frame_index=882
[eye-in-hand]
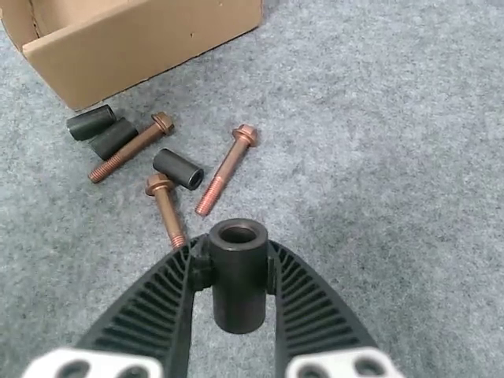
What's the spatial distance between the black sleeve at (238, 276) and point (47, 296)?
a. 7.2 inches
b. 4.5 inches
a
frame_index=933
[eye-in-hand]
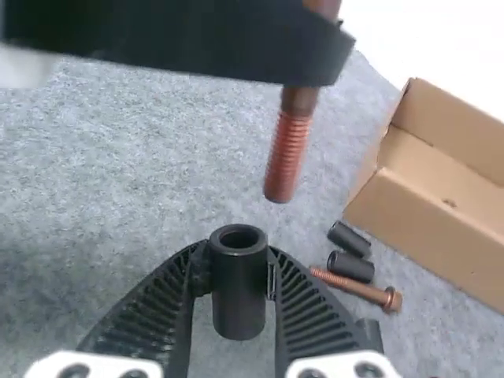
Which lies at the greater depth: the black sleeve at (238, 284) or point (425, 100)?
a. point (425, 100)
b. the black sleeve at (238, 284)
a
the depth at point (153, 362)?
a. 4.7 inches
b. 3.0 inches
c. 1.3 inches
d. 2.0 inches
b
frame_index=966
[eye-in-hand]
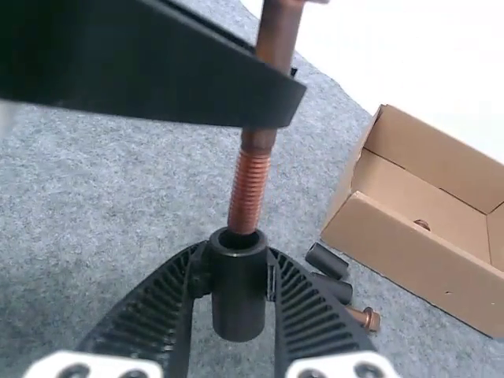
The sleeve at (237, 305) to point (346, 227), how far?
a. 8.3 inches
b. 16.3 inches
a
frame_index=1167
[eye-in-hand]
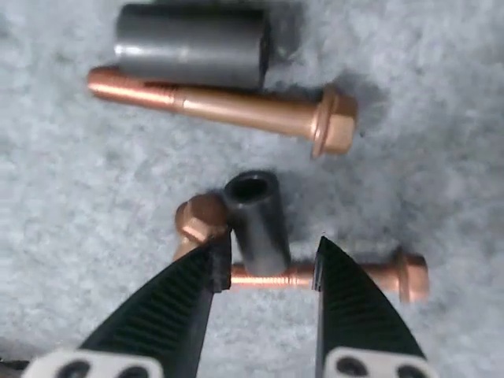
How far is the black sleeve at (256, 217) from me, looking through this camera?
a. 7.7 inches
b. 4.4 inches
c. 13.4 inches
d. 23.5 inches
b
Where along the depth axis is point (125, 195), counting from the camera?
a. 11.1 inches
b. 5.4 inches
b
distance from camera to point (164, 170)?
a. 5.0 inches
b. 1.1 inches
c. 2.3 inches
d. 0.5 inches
a
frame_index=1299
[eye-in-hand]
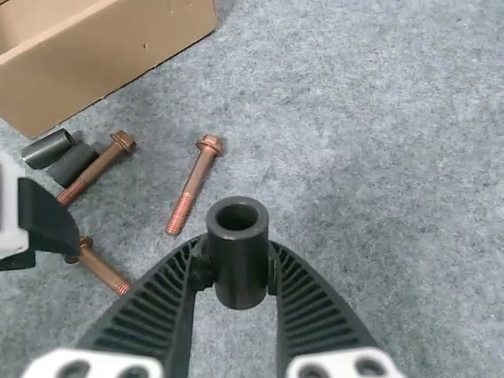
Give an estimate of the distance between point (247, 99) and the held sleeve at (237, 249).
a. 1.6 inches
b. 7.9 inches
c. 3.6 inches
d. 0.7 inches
b
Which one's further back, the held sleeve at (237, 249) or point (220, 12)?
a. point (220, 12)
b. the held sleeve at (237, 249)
a
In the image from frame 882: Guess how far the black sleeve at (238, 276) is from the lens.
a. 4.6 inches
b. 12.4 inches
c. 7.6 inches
a
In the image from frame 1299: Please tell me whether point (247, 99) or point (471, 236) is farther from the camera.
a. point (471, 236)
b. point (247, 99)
b
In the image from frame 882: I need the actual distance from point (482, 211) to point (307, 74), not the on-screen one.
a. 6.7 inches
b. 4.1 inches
a
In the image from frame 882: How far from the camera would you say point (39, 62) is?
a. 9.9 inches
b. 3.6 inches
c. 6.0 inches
a
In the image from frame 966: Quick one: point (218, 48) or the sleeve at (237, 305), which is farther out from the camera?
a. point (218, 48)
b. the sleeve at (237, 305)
b
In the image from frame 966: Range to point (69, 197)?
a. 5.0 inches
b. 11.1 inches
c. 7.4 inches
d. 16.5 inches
b
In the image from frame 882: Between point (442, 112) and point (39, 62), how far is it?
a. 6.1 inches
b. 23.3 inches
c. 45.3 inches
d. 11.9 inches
d
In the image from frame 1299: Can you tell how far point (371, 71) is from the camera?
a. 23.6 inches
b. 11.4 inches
b
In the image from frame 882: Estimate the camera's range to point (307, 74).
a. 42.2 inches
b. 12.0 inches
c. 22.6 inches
b
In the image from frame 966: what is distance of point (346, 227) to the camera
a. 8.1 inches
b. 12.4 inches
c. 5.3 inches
b
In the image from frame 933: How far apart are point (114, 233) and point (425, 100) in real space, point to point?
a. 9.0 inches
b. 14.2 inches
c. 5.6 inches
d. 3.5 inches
b
